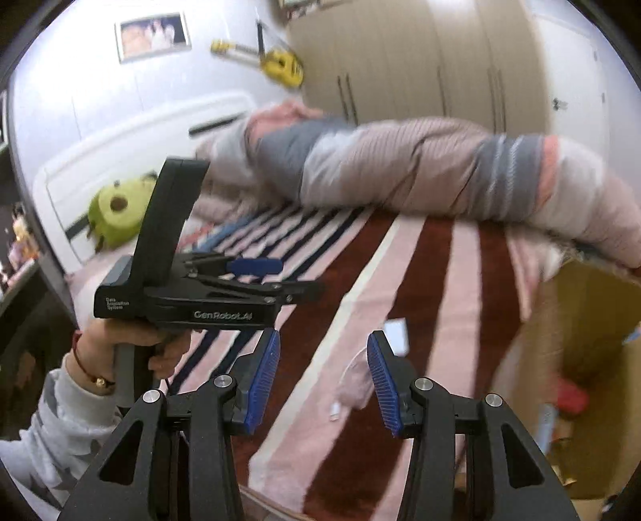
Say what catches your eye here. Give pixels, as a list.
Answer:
- pink bottle [571,395]
- cardboard box [561,341]

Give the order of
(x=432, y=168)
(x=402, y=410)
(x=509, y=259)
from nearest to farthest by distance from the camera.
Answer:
(x=402, y=410), (x=509, y=259), (x=432, y=168)

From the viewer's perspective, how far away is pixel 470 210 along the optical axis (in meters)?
0.483

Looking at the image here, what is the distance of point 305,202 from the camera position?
0.703m

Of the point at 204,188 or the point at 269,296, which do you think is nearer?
the point at 269,296

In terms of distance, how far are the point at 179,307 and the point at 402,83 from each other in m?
2.136

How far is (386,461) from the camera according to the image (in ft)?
0.627

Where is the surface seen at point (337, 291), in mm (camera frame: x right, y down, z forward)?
(31, 30, 418)

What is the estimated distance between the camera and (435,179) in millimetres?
483

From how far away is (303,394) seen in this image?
28.1cm

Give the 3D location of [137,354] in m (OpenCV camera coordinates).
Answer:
(-0.141, 0.062, 0.145)

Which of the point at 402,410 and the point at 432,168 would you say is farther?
the point at 432,168

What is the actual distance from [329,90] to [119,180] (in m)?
1.841

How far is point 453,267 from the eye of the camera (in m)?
0.394

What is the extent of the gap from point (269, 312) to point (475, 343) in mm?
266

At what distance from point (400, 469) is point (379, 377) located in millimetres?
190

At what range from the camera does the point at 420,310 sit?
0.334 meters

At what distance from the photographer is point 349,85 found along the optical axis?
5.412 feet
